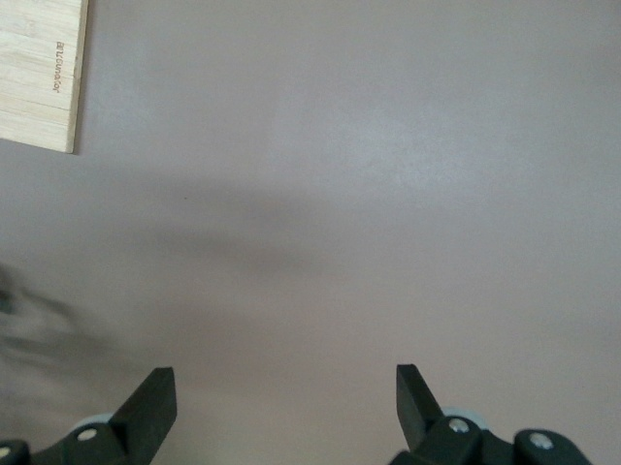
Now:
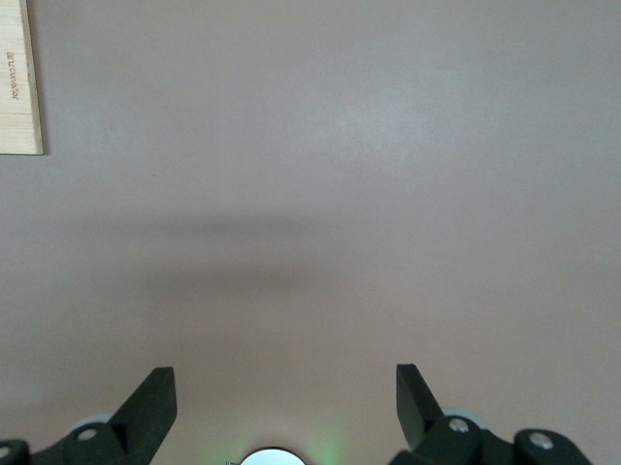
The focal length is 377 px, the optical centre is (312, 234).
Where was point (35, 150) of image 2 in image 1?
[65, 148]
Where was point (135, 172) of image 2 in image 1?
[165, 191]
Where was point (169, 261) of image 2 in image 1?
[183, 290]
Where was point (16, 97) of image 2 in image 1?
[56, 89]
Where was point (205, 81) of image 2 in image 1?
[260, 111]
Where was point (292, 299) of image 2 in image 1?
[305, 356]
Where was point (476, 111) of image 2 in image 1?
[544, 199]
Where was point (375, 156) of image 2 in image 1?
[425, 224]
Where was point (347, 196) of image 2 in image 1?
[387, 260]
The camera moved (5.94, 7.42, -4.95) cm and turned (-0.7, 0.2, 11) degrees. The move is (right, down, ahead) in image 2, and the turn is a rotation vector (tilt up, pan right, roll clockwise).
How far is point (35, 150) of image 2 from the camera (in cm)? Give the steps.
Match in image 1: (65, 148)
Lens distortion: small
Without the rotation = (65, 148) rotated by (0.7, -0.2, -11) degrees = (50, 192)
Shift in y = 192 - 150 = 42 px
Pixels from centre = 192 - 234 = -42 px
Depth = (focal length * move down - pixels from centre * move ahead) / shift = (377 * 7.42 - (-42) * (-4.95)) / 42 = (2797.34 - 207.9) / 42 = 2589.44 / 42 = 61.7 cm
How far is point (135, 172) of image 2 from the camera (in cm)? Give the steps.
Match in image 1: (165, 191)
Lens distortion: small
Without the rotation = (165, 191) rotated by (0.7, -0.2, -11) degrees = (157, 215)
Shift in y = 215 - 172 = 43 px
Pixels from centre = 215 - 234 = -19 px
Depth = (focal length * move down - pixels from centre * move ahead) / shift = (377 * 7.42 - (-19) * (-4.95)) / 43 = (2797.34 - 94.05) / 43 = 2703.29 / 43 = 62.9 cm
